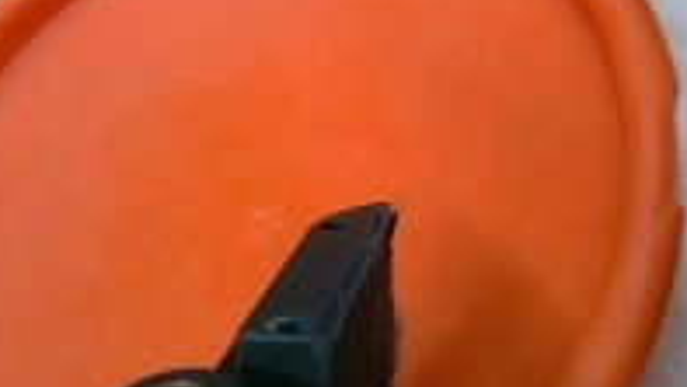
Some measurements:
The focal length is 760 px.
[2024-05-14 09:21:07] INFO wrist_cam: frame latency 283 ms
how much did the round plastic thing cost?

can't tell from the photo

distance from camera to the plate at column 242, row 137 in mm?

The plate at column 242, row 137 appears at a camera distance of 153 millimeters.

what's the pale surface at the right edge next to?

the rim of the orange item

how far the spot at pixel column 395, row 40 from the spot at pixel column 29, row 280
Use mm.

The estimated distance from the spot at pixel column 29, row 280 to the spot at pixel column 395, row 40 is 82 millimeters.

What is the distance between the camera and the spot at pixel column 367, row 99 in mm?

The camera sees the spot at pixel column 367, row 99 at a depth of 144 millimeters.

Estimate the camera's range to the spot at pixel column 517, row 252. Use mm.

Looking through the camera, the spot at pixel column 517, row 252 is about 117 millimeters away.

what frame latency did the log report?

283 ms

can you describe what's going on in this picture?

a black gripper finger reaches up from the bottom of the frame over a round, bright orange plastic item with a raised rim. a pale surface shows at the right edge. the image is a bit blurry and nothing else stands out.

